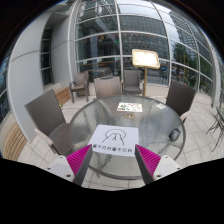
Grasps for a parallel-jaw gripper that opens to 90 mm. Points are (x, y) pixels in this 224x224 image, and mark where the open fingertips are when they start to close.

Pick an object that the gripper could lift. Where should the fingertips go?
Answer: [[170, 131], [179, 138]]

